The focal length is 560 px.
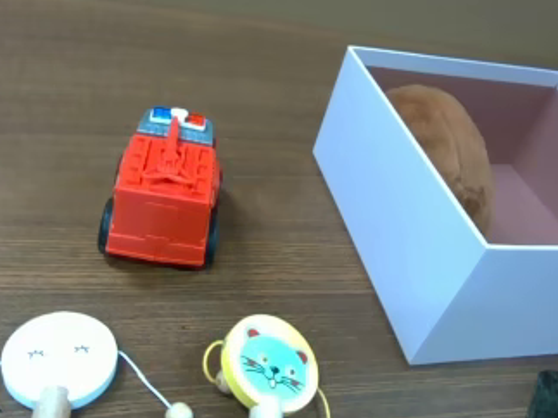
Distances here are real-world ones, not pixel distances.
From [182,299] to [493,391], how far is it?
0.576 feet

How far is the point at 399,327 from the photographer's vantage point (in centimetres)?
31.5

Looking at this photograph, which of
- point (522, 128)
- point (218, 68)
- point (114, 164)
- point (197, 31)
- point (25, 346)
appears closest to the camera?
point (25, 346)

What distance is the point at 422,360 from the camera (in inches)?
11.98

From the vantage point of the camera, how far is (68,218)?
32.7 cm

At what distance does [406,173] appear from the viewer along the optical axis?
307 millimetres

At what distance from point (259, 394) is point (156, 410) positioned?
4.7 centimetres

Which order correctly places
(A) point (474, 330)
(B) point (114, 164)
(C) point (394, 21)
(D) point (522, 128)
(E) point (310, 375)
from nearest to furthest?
(E) point (310, 375) < (A) point (474, 330) < (B) point (114, 164) < (D) point (522, 128) < (C) point (394, 21)

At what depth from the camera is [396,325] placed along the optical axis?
31.9 cm

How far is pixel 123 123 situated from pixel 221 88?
0.344ft

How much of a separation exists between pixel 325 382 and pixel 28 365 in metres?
0.141

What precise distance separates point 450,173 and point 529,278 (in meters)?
0.079

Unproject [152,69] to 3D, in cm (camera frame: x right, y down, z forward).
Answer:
(-11.0, -12.1, 48.3)

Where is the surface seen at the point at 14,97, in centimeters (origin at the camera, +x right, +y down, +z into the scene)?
(-19.5, -8.2, 40.6)

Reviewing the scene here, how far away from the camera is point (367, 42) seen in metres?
0.641

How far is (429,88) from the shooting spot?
1.229 ft

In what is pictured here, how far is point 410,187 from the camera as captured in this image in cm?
30.3

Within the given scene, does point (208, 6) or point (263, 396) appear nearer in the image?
point (263, 396)

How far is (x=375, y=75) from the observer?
1.273 feet

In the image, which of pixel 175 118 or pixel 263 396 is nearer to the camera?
pixel 263 396

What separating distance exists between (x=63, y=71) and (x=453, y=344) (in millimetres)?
356

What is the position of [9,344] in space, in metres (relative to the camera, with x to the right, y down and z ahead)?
(-0.121, 0.061, 0.248)

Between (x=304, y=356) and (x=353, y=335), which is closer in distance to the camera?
(x=304, y=356)
